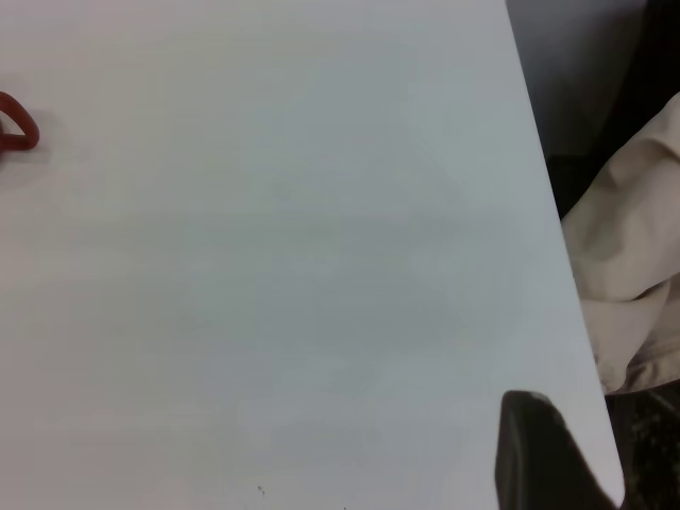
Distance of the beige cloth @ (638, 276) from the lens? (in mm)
803mm
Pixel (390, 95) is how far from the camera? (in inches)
24.4in
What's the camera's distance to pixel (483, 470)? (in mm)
459mm
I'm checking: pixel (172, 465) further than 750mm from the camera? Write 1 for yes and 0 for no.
0
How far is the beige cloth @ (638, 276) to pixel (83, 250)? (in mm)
641mm
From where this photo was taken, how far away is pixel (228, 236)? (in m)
0.537m
